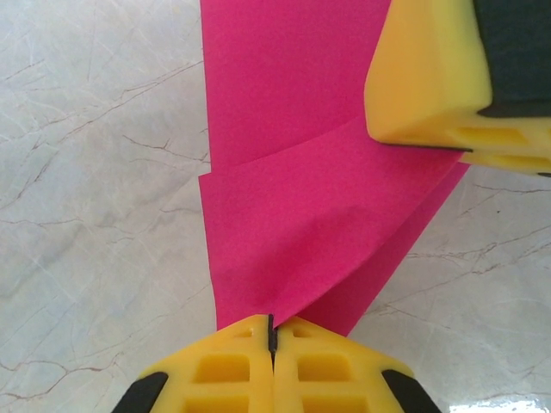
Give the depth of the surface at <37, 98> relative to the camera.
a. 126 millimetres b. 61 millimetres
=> a
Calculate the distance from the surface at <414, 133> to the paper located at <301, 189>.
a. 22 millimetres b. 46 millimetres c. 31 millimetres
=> b
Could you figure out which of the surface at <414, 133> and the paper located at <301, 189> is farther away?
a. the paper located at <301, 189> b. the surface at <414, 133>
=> a
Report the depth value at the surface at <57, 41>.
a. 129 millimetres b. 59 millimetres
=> a
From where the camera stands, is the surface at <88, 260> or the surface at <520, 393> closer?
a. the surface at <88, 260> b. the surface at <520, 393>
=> b
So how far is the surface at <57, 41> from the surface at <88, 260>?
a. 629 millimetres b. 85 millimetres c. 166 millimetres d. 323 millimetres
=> b
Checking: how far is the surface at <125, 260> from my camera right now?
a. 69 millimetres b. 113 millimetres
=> b
